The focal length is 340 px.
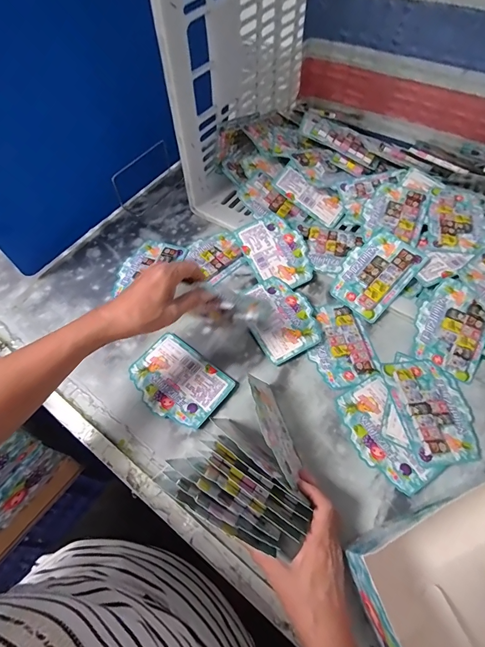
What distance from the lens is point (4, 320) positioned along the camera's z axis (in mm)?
585

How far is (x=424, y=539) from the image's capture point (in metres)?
0.399

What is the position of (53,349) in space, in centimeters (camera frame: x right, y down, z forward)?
(-18.9, 2.6, 34.2)

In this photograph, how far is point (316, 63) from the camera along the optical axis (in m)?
0.735

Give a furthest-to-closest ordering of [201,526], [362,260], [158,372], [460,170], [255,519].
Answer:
[460,170]
[362,260]
[158,372]
[201,526]
[255,519]

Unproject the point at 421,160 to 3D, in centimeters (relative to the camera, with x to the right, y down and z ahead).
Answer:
(34.8, -31.7, 66.3)

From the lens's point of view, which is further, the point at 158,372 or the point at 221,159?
the point at 221,159

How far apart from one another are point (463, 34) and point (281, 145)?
34.4 cm

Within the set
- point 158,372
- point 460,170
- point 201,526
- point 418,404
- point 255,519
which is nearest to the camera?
point 255,519

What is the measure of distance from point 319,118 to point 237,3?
24.8 centimetres

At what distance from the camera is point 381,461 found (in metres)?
0.433

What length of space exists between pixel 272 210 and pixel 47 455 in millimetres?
592

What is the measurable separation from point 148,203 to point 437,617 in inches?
30.75

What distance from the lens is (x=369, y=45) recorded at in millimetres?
652

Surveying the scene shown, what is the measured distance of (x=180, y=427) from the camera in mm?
476

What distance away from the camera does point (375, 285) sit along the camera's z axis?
21.98 inches

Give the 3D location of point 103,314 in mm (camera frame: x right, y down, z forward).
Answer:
(-146, -10, 358)

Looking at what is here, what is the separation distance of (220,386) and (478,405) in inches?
14.56

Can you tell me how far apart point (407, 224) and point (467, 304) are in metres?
0.169

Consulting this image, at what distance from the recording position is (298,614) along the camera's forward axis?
321mm

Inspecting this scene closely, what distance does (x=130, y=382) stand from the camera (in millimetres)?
508

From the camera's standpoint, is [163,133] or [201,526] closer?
[201,526]

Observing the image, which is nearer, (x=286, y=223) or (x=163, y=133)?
(x=286, y=223)
